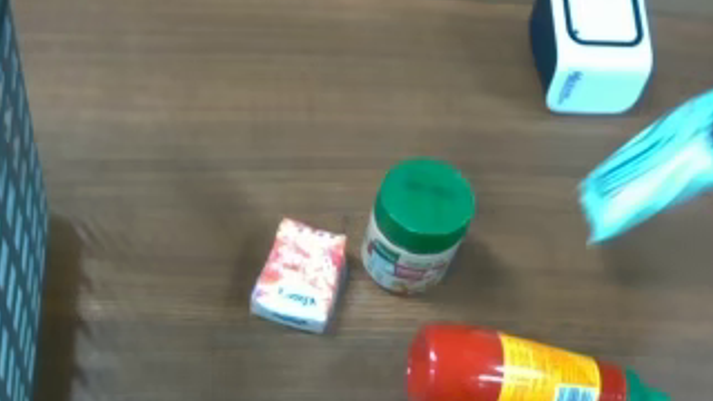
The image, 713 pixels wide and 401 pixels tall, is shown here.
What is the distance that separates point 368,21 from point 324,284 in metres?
0.325

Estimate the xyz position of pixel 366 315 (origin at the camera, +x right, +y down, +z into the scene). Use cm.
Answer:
(0.7, 8.5, 53.1)

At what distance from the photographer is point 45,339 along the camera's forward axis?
48.3 cm

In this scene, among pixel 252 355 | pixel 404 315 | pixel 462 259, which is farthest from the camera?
pixel 462 259

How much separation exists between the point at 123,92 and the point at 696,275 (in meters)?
0.505

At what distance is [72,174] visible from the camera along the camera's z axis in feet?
1.870

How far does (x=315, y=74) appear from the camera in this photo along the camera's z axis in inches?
26.57

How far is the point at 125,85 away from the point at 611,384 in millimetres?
461

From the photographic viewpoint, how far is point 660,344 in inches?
21.73

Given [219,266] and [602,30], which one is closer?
[219,266]

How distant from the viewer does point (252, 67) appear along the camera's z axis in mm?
670

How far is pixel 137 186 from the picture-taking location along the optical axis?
1.879 feet

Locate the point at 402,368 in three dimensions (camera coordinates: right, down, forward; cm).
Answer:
(3.2, 12.0, 50.8)

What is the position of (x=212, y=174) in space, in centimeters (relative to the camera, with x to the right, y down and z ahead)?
(-11.8, -2.0, 58.9)

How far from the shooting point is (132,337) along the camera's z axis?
494mm

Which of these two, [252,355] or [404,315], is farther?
[404,315]

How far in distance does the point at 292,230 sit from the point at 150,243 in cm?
11.1

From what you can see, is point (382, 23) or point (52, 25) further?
point (382, 23)

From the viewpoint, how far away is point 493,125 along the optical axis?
666 millimetres

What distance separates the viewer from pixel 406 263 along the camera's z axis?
506 mm

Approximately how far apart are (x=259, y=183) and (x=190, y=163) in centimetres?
6.0

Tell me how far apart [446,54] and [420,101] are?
0.072 m

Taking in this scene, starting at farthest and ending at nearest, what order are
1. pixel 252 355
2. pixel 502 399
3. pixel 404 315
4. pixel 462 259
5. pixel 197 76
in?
pixel 197 76 > pixel 462 259 > pixel 404 315 > pixel 252 355 > pixel 502 399
